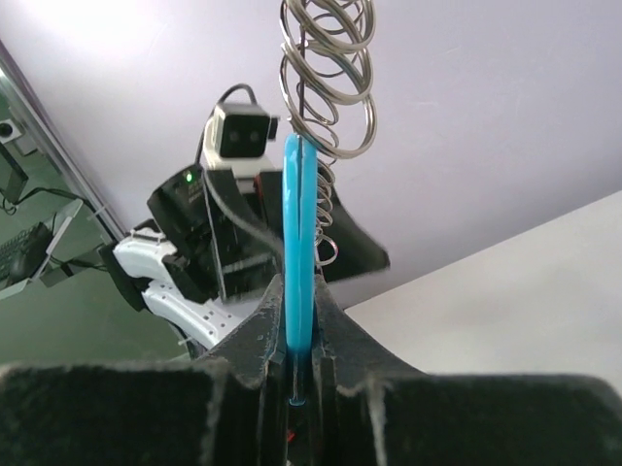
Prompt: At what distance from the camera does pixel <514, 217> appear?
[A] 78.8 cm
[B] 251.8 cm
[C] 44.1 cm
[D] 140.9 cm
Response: A

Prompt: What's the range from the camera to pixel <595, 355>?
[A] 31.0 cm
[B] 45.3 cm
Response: B

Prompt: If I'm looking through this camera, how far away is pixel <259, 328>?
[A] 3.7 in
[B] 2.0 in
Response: A

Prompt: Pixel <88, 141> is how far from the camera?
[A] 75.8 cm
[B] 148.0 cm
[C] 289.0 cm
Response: A

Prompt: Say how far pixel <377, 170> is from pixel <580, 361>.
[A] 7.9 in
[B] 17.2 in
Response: B

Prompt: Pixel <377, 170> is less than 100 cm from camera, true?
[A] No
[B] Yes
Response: B

